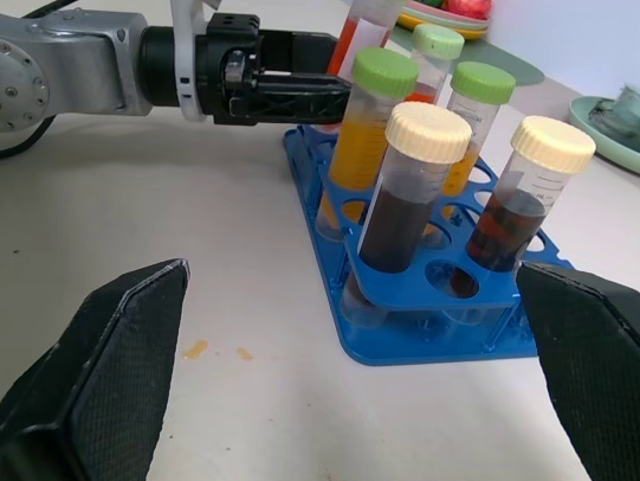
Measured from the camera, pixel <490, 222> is 23.8 cm away.
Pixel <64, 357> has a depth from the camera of 6.1 cm.
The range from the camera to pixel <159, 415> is 8.1 cm.
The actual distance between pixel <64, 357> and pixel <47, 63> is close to 25.9 cm.
